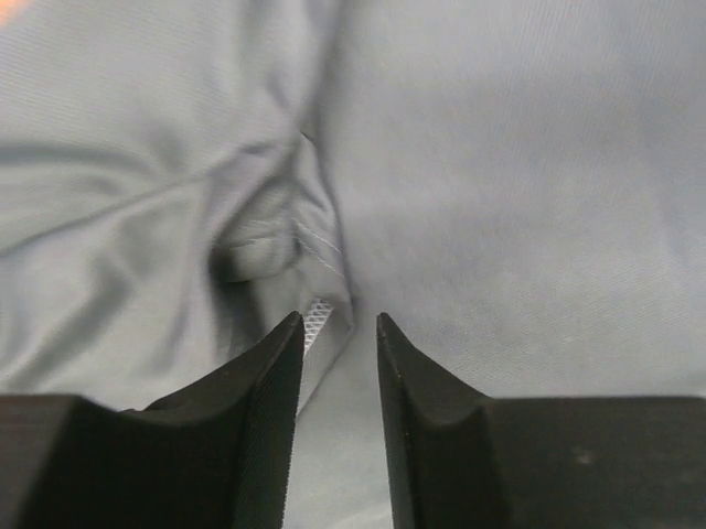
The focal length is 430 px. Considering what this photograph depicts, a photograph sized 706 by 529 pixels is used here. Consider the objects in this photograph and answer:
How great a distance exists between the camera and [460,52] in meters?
0.141

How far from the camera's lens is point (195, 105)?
147 mm

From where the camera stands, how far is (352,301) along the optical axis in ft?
0.555

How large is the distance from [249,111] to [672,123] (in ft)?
0.468

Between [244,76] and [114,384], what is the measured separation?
0.445 ft

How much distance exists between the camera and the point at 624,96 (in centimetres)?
14.2

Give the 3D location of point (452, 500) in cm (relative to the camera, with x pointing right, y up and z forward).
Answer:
(1.1, -2.7, 4.9)

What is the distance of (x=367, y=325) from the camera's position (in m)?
0.172

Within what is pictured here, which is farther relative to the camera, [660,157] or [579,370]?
[579,370]

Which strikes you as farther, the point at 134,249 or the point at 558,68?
the point at 134,249

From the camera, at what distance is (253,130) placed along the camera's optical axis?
147 millimetres

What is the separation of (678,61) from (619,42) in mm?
20

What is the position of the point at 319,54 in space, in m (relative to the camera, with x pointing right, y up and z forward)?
(-0.012, 0.072, 0.143)

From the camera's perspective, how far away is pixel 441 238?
0.525ft

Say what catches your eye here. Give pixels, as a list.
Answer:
- white mesh tag (317, 320)

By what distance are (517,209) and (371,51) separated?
7.5cm

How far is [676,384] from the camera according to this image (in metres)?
0.172
